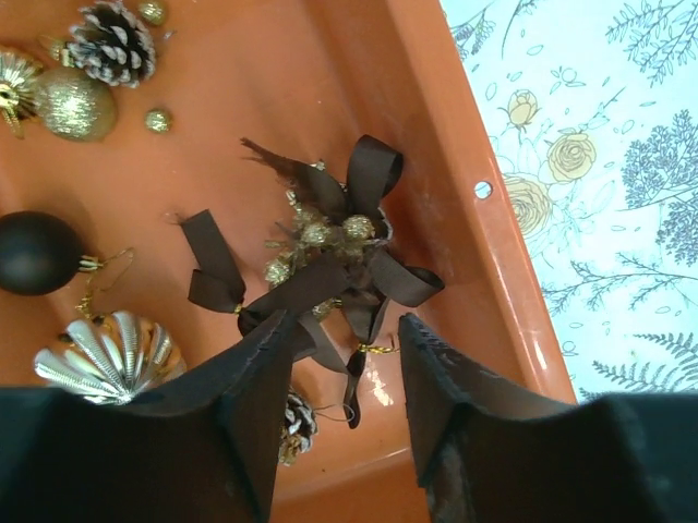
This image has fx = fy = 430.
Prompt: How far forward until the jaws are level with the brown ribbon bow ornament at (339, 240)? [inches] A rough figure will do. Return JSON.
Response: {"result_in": 2}

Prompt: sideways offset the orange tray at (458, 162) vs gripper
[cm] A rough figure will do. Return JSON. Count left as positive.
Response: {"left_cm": -4}

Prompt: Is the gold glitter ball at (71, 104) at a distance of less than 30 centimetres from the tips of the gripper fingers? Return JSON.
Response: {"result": true}

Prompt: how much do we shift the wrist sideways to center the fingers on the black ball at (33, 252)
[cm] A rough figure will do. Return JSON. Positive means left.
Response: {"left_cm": 17}

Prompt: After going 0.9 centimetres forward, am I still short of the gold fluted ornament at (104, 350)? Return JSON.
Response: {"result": true}

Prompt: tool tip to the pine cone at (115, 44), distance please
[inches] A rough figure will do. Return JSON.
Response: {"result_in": 7}

